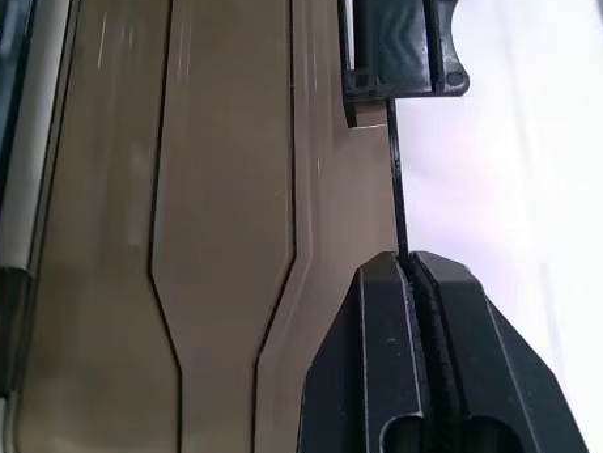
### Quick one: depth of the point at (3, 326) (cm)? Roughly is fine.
13 cm

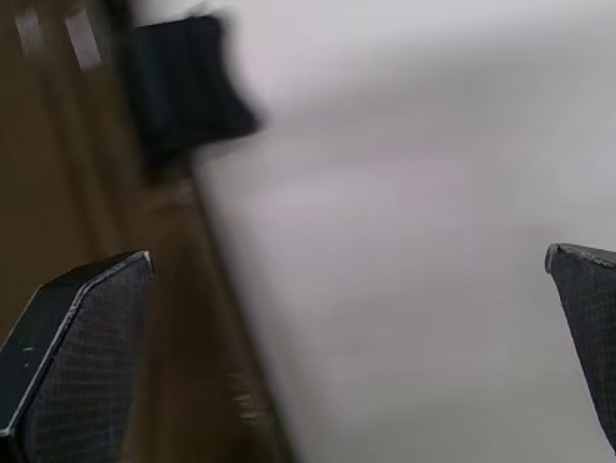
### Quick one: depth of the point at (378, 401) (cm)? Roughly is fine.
10 cm

